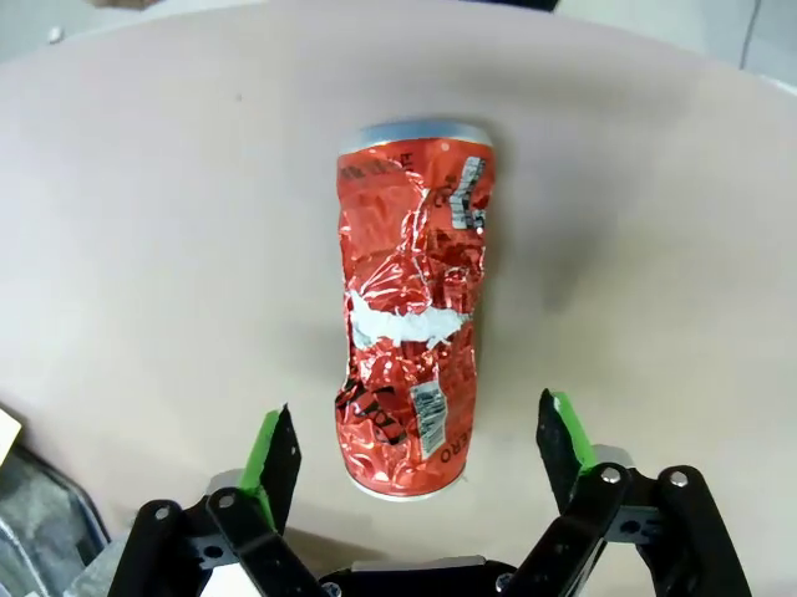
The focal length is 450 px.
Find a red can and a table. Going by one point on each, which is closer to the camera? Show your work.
Red can: at (410, 355), depth ≈ 14.5 cm
Table: at (151, 224), depth ≈ 19.7 cm
Compare the depths: 14.5 < 19.7
Closer to the camera: red can
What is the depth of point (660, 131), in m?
0.137
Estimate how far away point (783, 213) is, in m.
0.129
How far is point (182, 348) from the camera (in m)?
0.212
